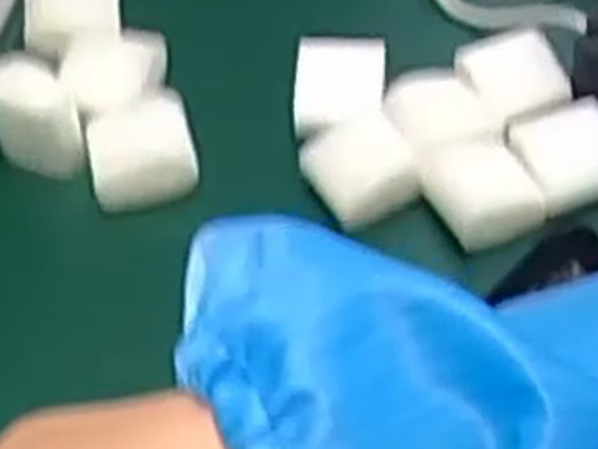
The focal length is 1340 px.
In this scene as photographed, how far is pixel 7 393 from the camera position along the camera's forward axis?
46.4 cm

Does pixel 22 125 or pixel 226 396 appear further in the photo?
pixel 22 125

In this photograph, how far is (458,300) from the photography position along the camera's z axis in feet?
0.90

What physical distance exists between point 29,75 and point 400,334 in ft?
0.88

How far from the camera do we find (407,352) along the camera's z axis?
10.83 inches

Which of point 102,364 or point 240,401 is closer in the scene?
point 240,401

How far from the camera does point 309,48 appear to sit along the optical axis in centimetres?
51.1

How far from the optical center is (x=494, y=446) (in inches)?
10.90

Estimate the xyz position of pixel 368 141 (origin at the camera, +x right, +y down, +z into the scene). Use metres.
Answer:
(0.025, -0.030, 0.485)

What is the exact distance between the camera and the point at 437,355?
27.6 centimetres

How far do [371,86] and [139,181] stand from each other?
0.303 feet

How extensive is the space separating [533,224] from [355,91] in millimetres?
87

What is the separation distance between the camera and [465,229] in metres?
0.47

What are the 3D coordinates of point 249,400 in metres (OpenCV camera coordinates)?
(-0.010, 0.035, 0.272)

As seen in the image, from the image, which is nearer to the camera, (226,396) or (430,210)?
(226,396)

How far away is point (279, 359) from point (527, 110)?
0.25m

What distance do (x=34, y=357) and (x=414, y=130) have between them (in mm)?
153

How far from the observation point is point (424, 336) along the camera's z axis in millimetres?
275

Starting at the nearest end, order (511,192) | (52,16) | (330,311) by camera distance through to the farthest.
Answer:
1. (330,311)
2. (511,192)
3. (52,16)

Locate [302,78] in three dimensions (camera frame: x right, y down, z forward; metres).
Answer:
(0.002, -0.055, 0.507)

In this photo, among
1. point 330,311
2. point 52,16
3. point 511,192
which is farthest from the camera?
point 52,16

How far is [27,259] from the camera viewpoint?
1.597ft

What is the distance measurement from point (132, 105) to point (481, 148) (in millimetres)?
131
